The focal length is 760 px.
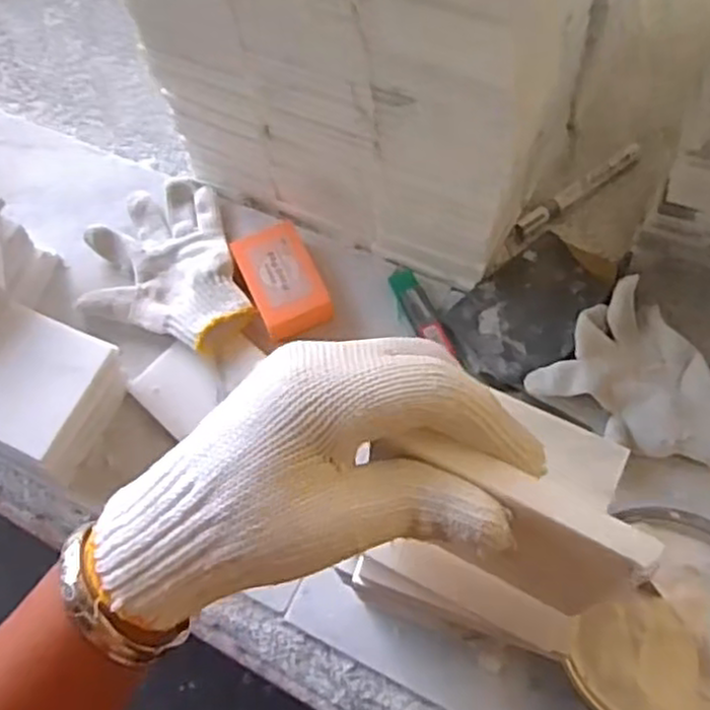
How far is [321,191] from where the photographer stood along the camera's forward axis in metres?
0.655

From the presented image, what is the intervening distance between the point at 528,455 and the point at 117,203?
1.989 ft

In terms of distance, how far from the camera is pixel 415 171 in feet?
1.865

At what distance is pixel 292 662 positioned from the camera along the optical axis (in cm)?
56.3

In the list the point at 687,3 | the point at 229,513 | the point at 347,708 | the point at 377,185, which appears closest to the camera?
the point at 229,513

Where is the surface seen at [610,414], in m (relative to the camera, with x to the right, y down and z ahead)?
(0.201, 0.047, 0.595)

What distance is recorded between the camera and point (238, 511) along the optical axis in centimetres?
23.8

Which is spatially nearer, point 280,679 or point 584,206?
point 280,679

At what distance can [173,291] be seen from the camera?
673 mm

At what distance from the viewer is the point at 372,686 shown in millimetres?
547

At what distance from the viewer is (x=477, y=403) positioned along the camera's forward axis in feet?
0.800

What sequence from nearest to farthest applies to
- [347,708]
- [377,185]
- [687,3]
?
[347,708] < [377,185] < [687,3]

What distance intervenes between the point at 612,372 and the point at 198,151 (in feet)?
1.378

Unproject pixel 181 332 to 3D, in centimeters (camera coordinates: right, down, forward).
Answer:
(-14.7, -1.9, 64.1)

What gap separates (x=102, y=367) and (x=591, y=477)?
1.275ft

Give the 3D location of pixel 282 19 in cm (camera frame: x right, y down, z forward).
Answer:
(-4.7, -21.9, 49.3)

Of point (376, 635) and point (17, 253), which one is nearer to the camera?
point (376, 635)

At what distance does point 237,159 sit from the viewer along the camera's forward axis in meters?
0.681

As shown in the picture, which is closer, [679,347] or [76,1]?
[679,347]

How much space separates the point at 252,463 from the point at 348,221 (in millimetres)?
465

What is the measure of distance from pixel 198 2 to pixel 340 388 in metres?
0.393

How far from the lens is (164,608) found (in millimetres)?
255

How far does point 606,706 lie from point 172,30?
555mm
